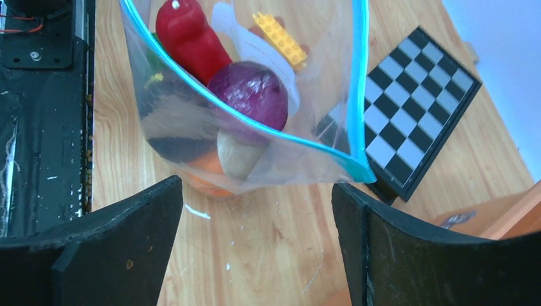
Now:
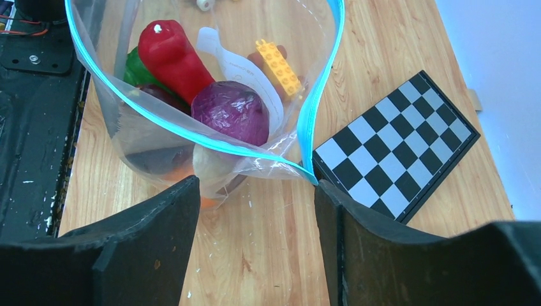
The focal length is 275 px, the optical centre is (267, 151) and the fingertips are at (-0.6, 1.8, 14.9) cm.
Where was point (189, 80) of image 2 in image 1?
[207, 60]
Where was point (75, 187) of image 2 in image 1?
[99, 177]
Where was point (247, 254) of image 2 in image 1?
[277, 222]
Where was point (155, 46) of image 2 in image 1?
[173, 22]
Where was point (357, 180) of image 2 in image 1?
[372, 138]
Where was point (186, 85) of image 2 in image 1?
[203, 64]
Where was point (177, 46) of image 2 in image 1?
[195, 21]
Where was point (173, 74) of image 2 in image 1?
[191, 53]
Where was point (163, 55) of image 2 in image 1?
[181, 32]
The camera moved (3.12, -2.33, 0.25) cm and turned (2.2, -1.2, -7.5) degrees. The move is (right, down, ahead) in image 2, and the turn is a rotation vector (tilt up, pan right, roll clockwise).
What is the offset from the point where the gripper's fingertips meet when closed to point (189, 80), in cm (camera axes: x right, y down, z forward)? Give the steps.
In image 1: (207, 60)
Lens distortion: small
Corrected for the turn = (207, 60) rotated by (-2.2, 1.2, 7.5) degrees = (225, 65)
Shift in x = 225 − 189 = 36 px
Pixels from centre = 225 − 267 = -42 px
Depth = (focal length × move right − pixels from centre × move ahead) ÷ shift = (275 × 3.12 − (-42) × 0.25) ÷ 36 = (858 − (-10.5)) ÷ 36 = 868.5 ÷ 36 = 24.1 cm
Right of the camera = (x − centre x) × depth ÷ focal length = (189 − 267) × 24.1 ÷ 275 = -6.8 cm
Down from the camera = (y − centre y) × depth ÷ focal length = (80 − 151) × 24.1 ÷ 275 = -6.2 cm
Offset = (right, down, depth) − fingertips = (-6.8, -6.2, 24.1) − (-0.6, 1.8, 14.9) = (-6.2, -8.0, 9.2) cm
Between the fingers? no
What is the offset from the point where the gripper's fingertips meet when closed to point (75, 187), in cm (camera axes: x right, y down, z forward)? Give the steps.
In image 1: (99, 177)
Lens distortion: small
Corrected for the turn = (99, 177) rotated by (-2.2, 1.2, 7.5) degrees = (104, 166)
Shift in x = 104 − 75 = 29 px
Pixels from centre = 104 − 267 = -163 px
Depth = (focal length × move right − pixels from centre × move ahead) ÷ shift = (275 × 3.12 − (-163) × 0.25) ÷ 29 = (858 − (-40.75)) ÷ 29 = 898.75 ÷ 29 = 31.0 cm
Right of the camera ≈ -22.0 cm
Down from the camera ≈ 4.1 cm
Offset = (right, down, depth) − fingertips = (-22.0, 4.1, 31.0) − (-0.6, 1.8, 14.9) = (-21.4, 2.3, 16.1) cm
Between the fingers? no
